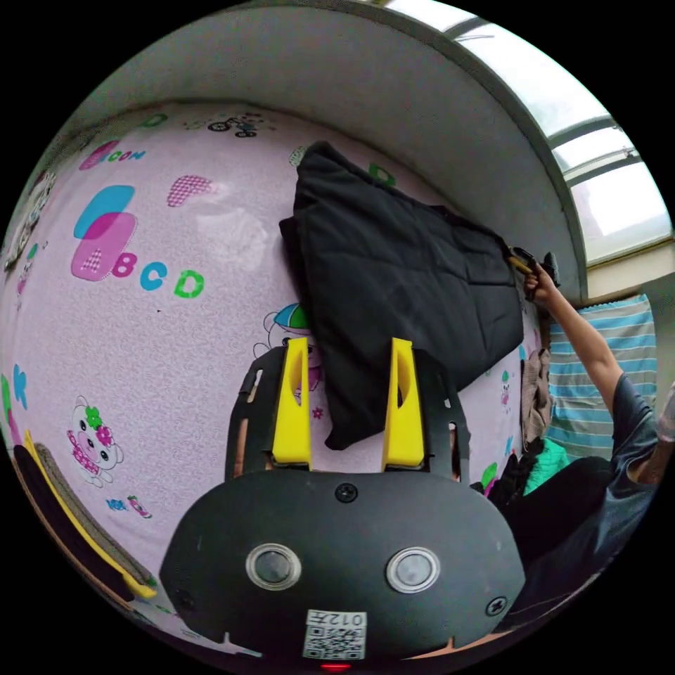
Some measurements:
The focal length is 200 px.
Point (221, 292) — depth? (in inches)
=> Looks like 7.0 inches.
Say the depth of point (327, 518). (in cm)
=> Approximately 4.0 centimeters.
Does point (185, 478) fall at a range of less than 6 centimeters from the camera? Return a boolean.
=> false
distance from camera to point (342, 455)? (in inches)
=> It's 8.1 inches away.
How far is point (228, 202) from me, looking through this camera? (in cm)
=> Approximately 19.0 centimeters.
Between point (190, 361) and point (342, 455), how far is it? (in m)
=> Close to 0.189 meters.
